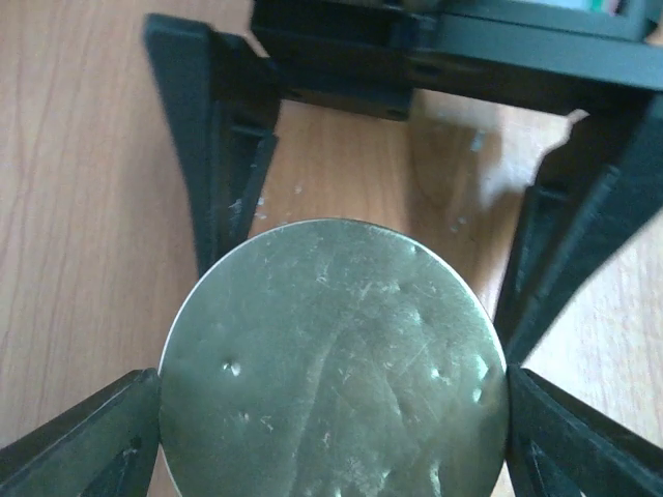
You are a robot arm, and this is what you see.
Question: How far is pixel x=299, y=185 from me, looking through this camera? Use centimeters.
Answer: About 17.0 cm.

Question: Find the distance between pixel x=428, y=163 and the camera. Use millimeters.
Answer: 168 mm, roughly.

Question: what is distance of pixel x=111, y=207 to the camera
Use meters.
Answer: It's about 0.174 m away.

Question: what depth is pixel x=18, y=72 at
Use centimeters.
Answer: That's 18.9 cm.

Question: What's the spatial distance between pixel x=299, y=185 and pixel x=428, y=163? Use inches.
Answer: Around 2.1 in, point to point.

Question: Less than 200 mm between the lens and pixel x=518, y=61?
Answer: Yes

